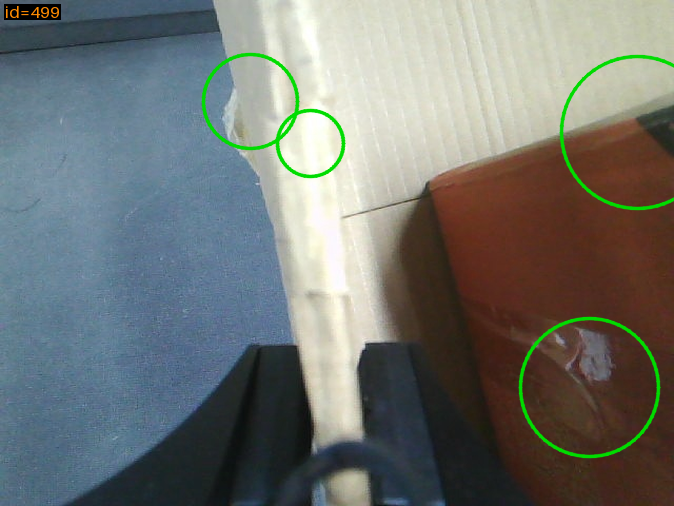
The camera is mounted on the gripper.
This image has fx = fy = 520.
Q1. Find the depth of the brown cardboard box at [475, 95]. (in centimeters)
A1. 26.5

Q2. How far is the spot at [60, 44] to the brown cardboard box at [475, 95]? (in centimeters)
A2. 65.7

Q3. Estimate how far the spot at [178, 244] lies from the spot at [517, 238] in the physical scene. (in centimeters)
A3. 43.9

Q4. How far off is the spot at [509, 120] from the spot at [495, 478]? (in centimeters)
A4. 23.0

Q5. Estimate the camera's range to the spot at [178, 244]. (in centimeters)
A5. 56.5

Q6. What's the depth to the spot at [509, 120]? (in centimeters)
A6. 26.7

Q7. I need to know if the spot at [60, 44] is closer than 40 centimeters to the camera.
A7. No

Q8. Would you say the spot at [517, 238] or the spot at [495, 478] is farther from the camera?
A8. spot at [517, 238]

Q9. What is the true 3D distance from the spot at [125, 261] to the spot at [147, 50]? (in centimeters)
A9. 38.7

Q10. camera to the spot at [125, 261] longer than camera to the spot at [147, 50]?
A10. No

